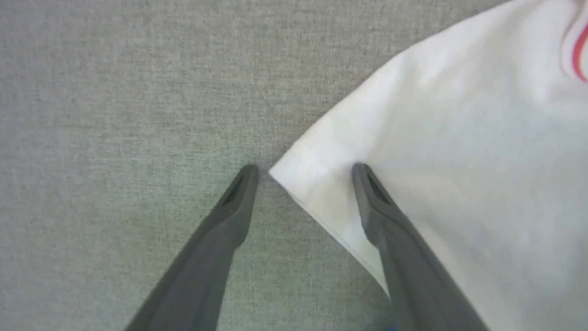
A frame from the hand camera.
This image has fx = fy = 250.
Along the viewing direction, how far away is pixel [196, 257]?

66 mm.

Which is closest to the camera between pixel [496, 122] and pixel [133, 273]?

Pixel [496, 122].

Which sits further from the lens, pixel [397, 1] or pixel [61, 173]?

Pixel [61, 173].

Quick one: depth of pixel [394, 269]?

64 mm.

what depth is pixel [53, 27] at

96 mm.

